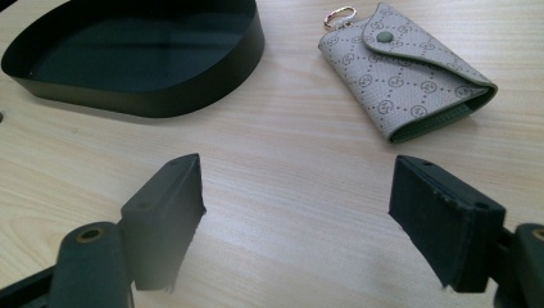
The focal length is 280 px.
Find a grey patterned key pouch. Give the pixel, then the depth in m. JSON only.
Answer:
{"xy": [412, 71], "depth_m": 0.167}

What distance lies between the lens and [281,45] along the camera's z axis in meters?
0.246

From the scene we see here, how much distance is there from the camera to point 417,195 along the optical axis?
0.082 meters

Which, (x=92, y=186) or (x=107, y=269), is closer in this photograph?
(x=107, y=269)

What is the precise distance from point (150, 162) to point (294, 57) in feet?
0.464

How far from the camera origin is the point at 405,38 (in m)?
0.179

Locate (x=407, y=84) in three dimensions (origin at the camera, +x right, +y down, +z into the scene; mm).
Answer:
(80, -41, 164)

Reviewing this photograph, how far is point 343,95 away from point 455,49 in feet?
0.291

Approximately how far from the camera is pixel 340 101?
0.195 m

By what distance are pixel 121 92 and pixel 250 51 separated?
0.344 ft

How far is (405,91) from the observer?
16.2 cm

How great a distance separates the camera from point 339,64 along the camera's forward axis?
19.6 cm

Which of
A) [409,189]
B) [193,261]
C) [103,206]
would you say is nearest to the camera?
[409,189]

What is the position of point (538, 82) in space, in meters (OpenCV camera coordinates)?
(0.163, -0.043, 0.170)

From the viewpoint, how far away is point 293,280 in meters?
0.138

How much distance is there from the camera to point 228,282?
0.144 meters

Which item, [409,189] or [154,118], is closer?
[409,189]
